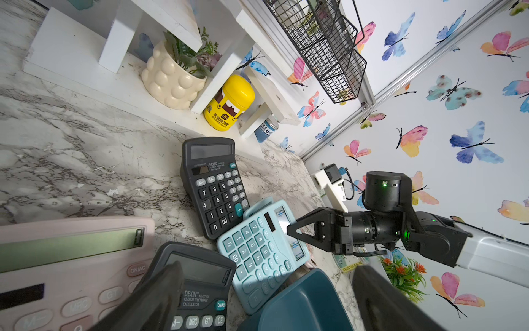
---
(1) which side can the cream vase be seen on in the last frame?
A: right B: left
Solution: B
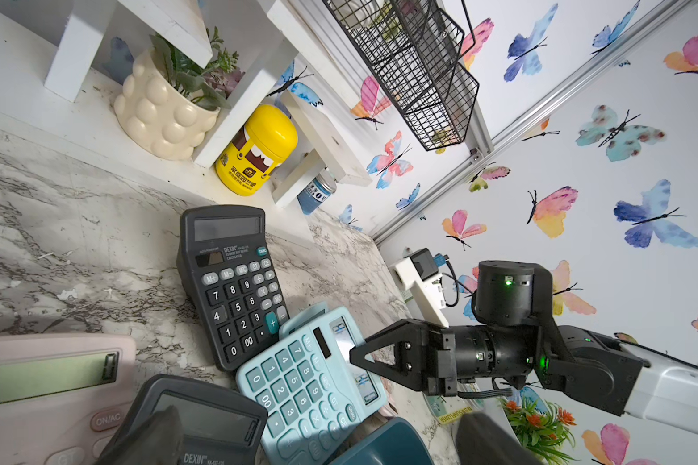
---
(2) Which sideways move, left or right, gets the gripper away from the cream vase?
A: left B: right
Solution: B
